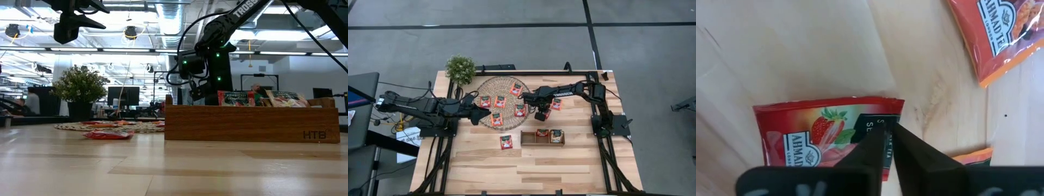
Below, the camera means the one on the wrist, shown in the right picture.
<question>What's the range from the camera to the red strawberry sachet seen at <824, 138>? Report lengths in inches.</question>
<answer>Roughly 3.6 in from the viewpoint.</answer>
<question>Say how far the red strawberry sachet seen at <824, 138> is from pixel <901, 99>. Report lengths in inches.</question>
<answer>The distance is about 1.8 in.</answer>
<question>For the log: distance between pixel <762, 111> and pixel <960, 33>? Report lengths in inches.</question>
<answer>My estimate is 4.2 in.</answer>
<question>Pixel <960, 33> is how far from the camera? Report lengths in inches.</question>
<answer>It's about 3.6 in away.</answer>
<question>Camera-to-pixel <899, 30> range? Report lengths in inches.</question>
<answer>Depth: 3.3 in.</answer>
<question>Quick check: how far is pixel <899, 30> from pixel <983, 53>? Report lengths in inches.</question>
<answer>1.9 in</answer>
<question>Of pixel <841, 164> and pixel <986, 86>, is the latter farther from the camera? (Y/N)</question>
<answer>Y</answer>
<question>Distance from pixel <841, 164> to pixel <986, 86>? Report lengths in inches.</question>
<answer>Roughly 3.8 in in a straight line.</answer>
